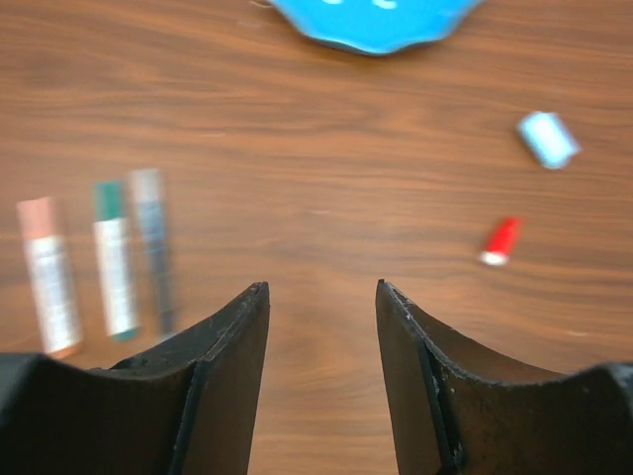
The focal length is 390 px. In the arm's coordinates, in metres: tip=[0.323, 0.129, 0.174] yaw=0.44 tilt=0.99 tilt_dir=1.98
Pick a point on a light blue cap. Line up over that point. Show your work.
Light blue cap: at (546, 138)
Going straight down, the gripper lands at: (314, 289)
Gap right in the image ≈ 0.185 m
Gap up in the image ≈ 0.120 m
Image right, in the arm's axes = (cos(yaw), sin(yaw)) = (cos(0.44), sin(0.44)) = (0.905, 0.426)
Image up, in the arm's axes = (-sin(yaw), cos(yaw)) = (-0.426, 0.905)
Move = gap right * image right + gap up * image up = 0.185 * (0.905, 0.426) + 0.120 * (-0.426, 0.905) = (0.116, 0.187) m
New position = tip + move = (0.323, 0.129) + (0.116, 0.187) = (0.439, 0.316) m
Distance to move = sqrt(0.116^2 + 0.187^2) = 0.220 m
Lined up already (within 0.02 m)? 0.220 >= 0.02, so no
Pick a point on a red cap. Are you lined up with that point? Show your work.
Red cap: at (500, 240)
Going straight down, the gripper lands at: (314, 289)
Gap right in the image ≈ 0.147 m
Gap up in the image ≈ 0.038 m
Image right, in the arm's axes = (cos(yaw), sin(yaw)) = (cos(0.44), sin(0.44)) = (0.905, 0.426)
Image up, in the arm's axes = (-sin(yaw), cos(yaw)) = (-0.426, 0.905)
Move = gap right * image right + gap up * image up = 0.147 * (0.905, 0.426) + 0.038 * (-0.426, 0.905) = (0.117, 0.097) m
New position = tip + move = (0.323, 0.129) + (0.117, 0.097) = (0.440, 0.226) m
Distance to move = sqrt(0.117^2 + 0.097^2) = 0.152 m
Lined up (within 0.02 m)? 0.152 >= 0.02, so no
